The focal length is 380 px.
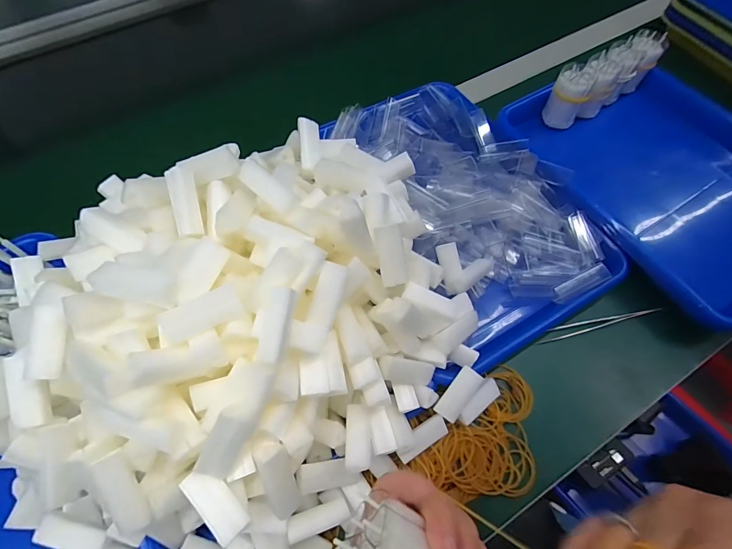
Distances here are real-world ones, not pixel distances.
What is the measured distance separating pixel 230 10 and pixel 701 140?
1689 mm

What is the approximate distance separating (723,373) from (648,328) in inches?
38.04

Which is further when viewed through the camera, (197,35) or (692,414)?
(197,35)

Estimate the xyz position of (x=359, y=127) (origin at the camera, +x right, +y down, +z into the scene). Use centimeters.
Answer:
(-0.8, -17.5, 45.8)

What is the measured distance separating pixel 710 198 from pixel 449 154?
41.5cm

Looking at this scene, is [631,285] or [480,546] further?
[631,285]

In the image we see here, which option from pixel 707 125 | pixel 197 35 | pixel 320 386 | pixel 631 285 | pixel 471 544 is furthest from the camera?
pixel 197 35

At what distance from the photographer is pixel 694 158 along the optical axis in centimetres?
54.2

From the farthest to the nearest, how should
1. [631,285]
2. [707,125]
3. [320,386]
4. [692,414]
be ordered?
[692,414], [707,125], [631,285], [320,386]

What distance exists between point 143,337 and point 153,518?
105 millimetres

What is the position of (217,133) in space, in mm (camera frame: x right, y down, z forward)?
(-688, -648, 1770)

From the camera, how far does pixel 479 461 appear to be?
1.024 feet

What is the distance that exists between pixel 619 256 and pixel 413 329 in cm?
25.2

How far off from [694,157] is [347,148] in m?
0.524

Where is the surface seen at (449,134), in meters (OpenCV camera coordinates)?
(0.105, -0.175, 0.481)

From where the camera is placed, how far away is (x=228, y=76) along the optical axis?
65.71 inches

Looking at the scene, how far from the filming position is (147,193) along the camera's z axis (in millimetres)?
263

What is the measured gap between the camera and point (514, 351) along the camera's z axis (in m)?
0.360

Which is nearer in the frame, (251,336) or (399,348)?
(251,336)

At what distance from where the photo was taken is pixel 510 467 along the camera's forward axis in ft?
1.039

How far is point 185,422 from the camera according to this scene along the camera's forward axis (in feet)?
0.749

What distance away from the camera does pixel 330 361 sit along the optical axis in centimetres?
25.5

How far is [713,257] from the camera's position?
554 mm
